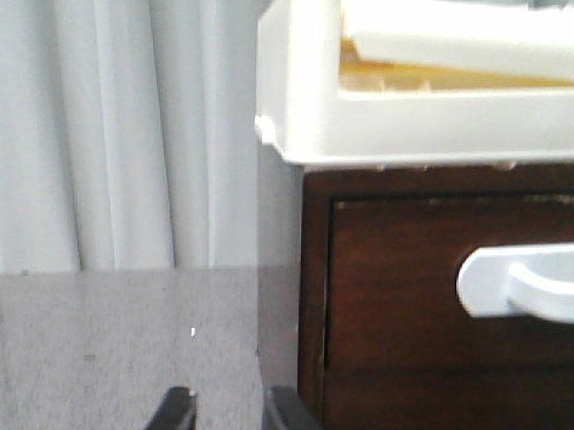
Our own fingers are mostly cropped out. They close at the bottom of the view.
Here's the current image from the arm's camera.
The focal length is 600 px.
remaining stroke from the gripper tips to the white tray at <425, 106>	160 mm.
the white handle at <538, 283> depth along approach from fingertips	127 mm.
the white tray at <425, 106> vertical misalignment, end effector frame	Up: 43 mm.
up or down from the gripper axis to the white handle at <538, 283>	Down.
